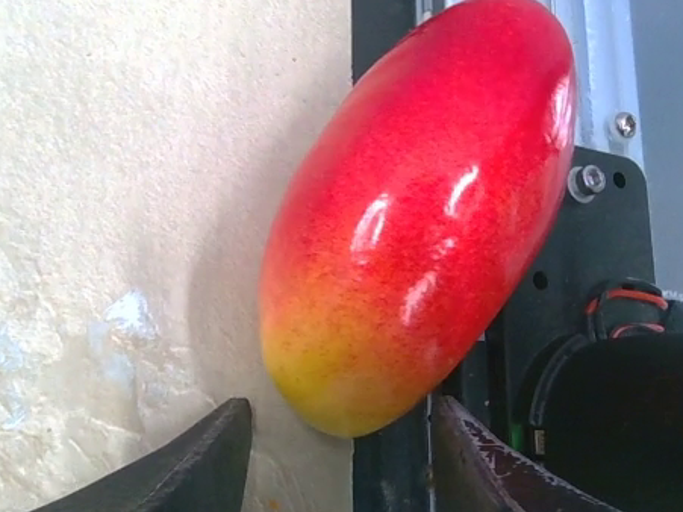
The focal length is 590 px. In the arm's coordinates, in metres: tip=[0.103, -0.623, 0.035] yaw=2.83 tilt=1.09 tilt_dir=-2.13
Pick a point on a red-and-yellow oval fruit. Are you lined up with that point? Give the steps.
Red-and-yellow oval fruit: pixel (421, 200)
Where the gripper would land, going straight down: (338, 410)
Offset right in the picture ≈ -0.001 m
Offset up in the picture ≈ 0.040 m
Picture right, in the arm's axes = (cos(yaw), sin(yaw)) = (cos(2.83), sin(2.83)) = (-0.952, 0.307)
Picture up, in the arm's axes = (-sin(yaw), cos(yaw)) = (-0.307, -0.952)
Move = offset right × picture right + offset up × picture up = -0.001 × (-0.952, 0.307) + 0.040 × (-0.307, -0.952) = (-0.011, -0.038) m
Goal = tip + move = (0.103, -0.623) + (-0.011, -0.038) = (0.092, -0.661) m
Length of the move = √((-0.011)² + (-0.038)²) = 0.040 m
Lined up (within 0.02 m)? 0.040 ≥ 0.02, so no
